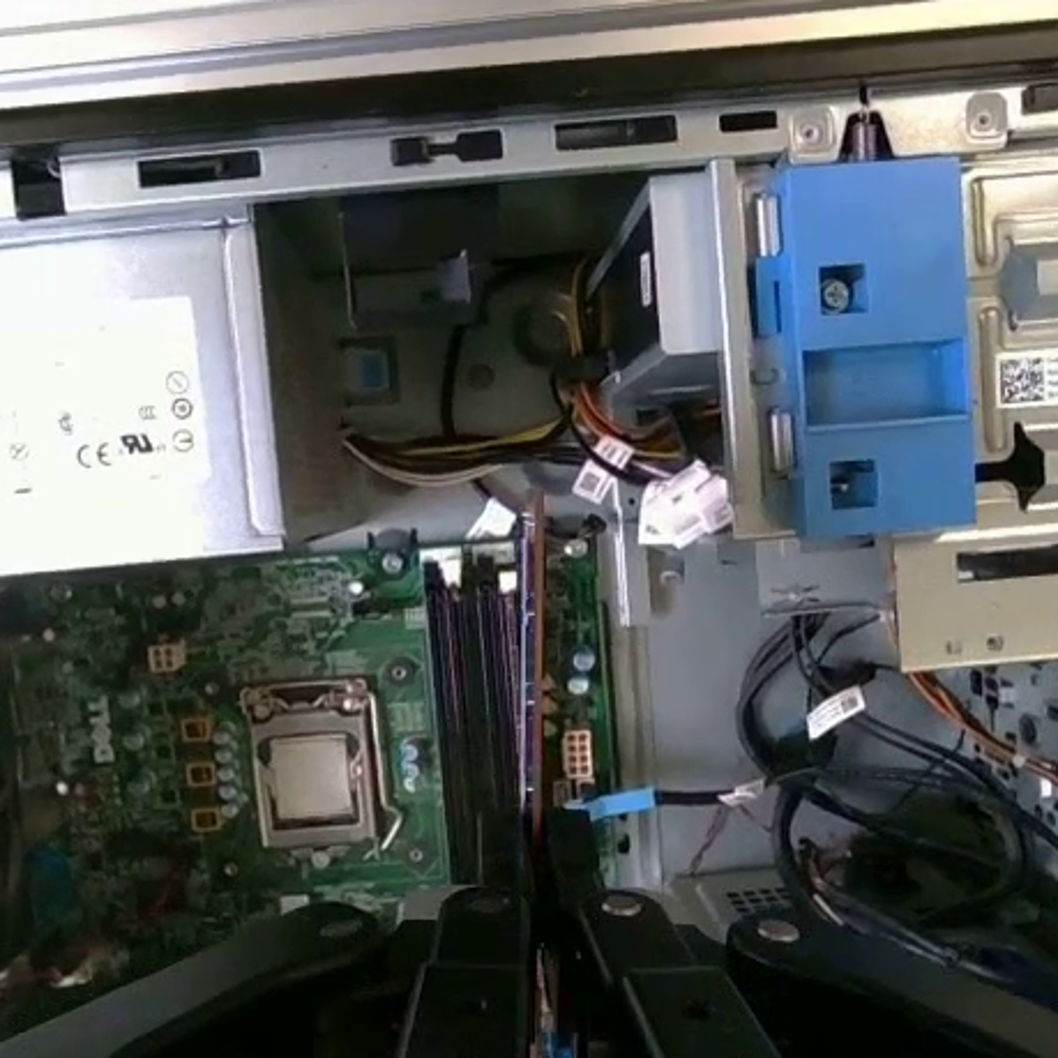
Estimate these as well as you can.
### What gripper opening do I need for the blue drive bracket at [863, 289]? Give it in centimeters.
4.5 cm

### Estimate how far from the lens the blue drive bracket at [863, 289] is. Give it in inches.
7.9 in

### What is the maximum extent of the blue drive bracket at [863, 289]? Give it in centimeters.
8.1 cm

